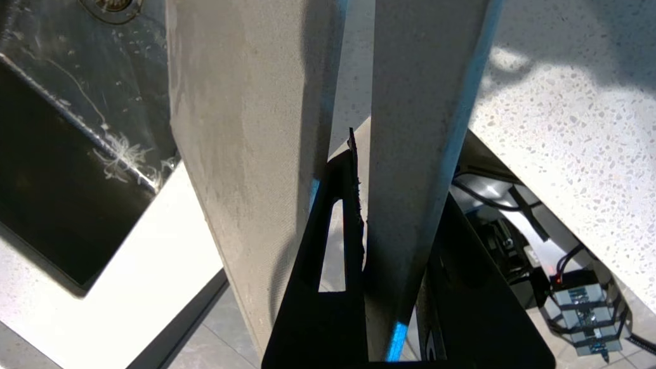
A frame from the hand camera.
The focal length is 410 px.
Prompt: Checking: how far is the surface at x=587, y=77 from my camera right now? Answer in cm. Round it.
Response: Looks like 27 centimeters.

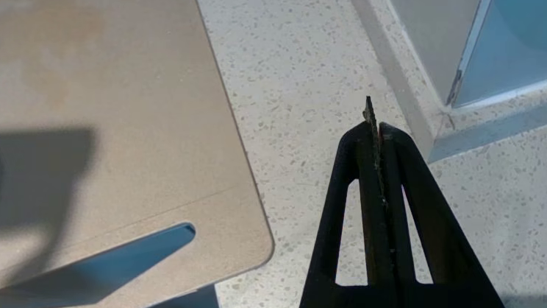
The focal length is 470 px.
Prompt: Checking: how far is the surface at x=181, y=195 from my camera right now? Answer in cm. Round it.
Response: Looks like 36 centimeters.

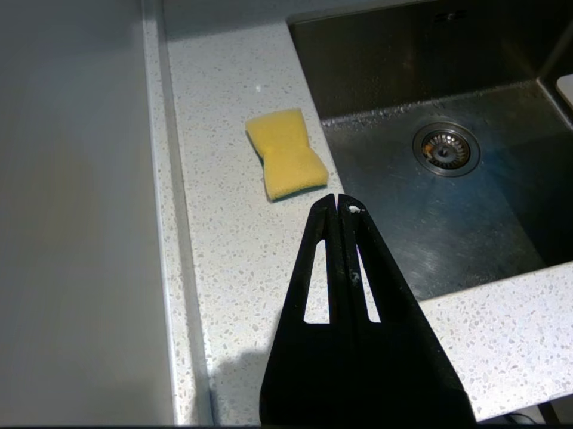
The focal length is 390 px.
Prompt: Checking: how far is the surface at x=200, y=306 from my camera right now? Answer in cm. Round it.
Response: Looks like 37 centimeters.

